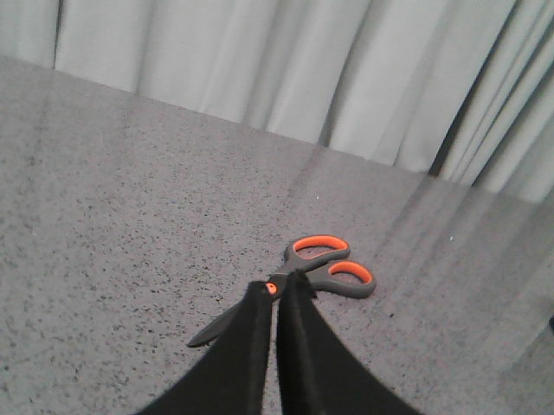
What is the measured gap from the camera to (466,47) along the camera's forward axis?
2.318 ft

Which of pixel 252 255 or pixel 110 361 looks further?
pixel 252 255

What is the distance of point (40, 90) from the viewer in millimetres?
503

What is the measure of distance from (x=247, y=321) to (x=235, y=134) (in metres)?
0.534

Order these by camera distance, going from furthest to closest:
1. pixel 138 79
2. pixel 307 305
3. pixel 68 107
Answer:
1. pixel 138 79
2. pixel 68 107
3. pixel 307 305

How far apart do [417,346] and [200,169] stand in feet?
0.921

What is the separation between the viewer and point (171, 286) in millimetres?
299

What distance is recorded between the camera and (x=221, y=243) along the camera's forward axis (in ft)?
1.200

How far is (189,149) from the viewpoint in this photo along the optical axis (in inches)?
20.11

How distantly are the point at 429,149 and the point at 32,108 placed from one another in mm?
646

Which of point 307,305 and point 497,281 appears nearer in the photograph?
point 307,305

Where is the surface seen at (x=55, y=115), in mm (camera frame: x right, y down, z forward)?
(-238, -80, 462)

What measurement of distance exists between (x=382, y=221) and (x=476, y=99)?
372mm

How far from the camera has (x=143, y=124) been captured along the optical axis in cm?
52.5

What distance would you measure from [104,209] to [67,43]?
12.49 inches

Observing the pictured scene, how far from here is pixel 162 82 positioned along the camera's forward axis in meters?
0.611

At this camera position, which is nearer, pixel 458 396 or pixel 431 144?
pixel 458 396

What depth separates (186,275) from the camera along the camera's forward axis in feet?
1.034

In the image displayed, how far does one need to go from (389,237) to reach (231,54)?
327 millimetres

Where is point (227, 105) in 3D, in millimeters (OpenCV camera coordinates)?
(-74, -125, 631)

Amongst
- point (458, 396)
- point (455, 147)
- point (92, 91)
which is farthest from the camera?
point (455, 147)

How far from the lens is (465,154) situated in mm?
796

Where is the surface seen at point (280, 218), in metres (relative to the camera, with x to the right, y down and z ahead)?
(0.003, 0.029, 0.443)
